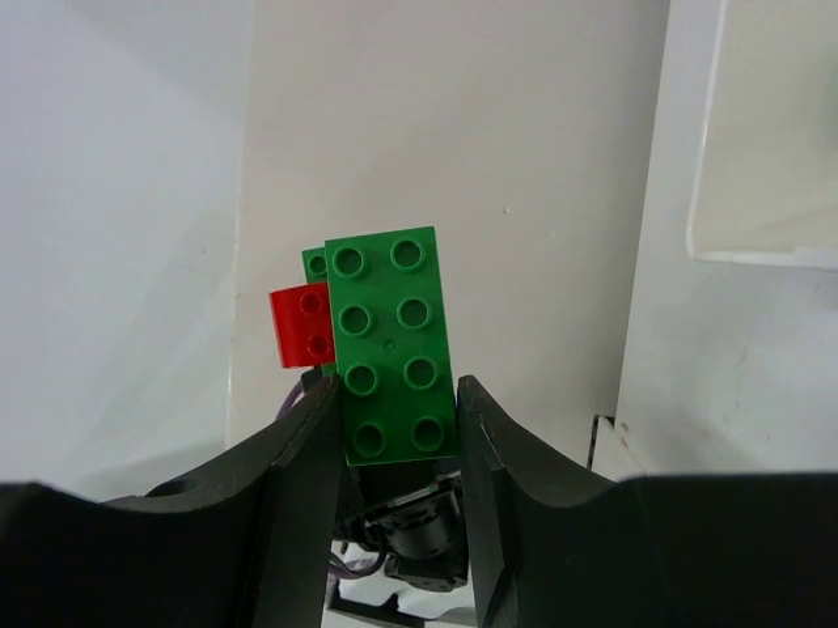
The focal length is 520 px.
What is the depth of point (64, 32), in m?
0.769
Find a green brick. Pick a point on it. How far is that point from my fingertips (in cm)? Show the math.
Where the fingertips would meet: at (403, 384), depth ≈ 14.9 cm
Green brick: at (394, 360), depth ≈ 13.7 cm
Ahead = object depth − fingertip depth = 13.7 − 14.9 = -1.2 cm
Right of the fingertips ≈ -0.2 cm
Down from the fingertips ≈ -0.8 cm
Total distance = √(ahead² + right² + down²) = √((-1.2)² + (-0.2)² + (-0.8)²) = 1.5 cm
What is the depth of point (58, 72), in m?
0.780
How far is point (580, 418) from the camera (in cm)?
74.2
